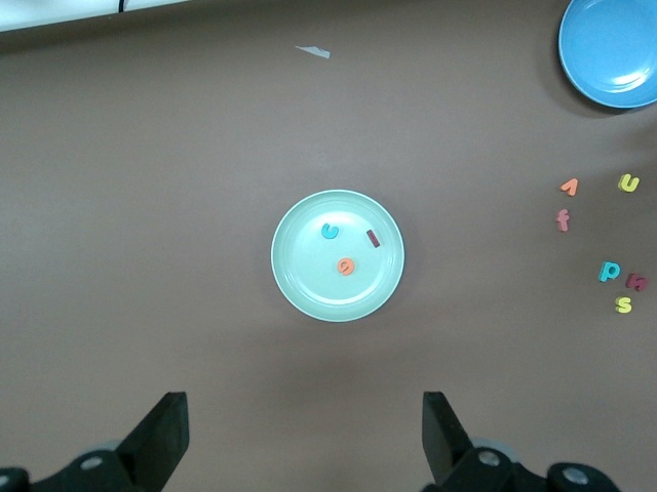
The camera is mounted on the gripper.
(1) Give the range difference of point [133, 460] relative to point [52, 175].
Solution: -0.503 m
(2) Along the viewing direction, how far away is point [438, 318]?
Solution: 0.619 m
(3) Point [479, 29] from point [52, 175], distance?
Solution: 0.694 m
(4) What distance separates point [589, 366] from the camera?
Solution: 0.619 m
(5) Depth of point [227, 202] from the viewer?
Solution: 0.614 m
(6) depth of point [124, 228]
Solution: 0.618 m
